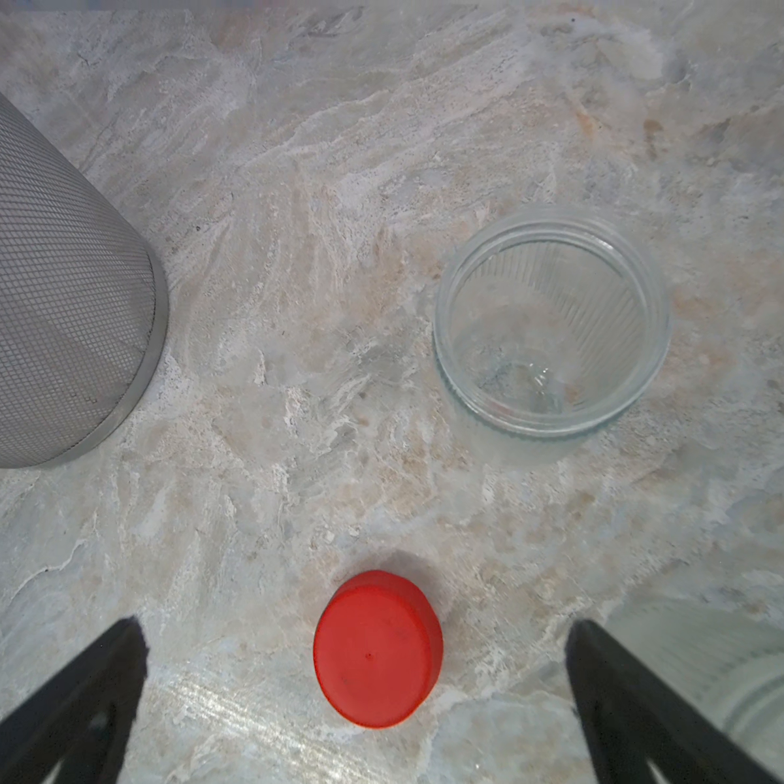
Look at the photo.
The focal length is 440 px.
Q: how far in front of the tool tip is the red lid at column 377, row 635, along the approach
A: That'd be 95 millimetres.
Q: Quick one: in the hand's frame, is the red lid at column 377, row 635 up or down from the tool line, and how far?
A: You'd move 127 millimetres down.
